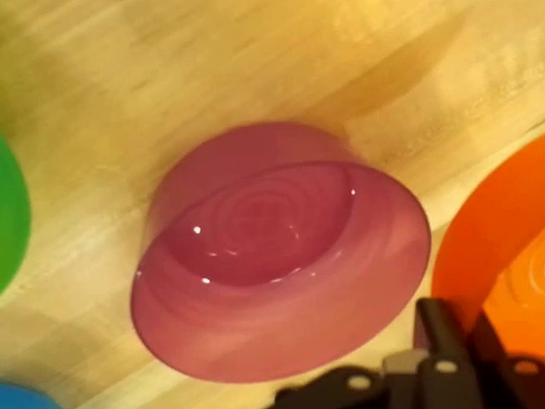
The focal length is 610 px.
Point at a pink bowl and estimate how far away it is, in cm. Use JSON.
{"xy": [288, 252], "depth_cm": 28.3}
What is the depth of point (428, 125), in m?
0.26
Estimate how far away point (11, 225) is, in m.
0.19
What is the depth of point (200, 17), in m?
0.20
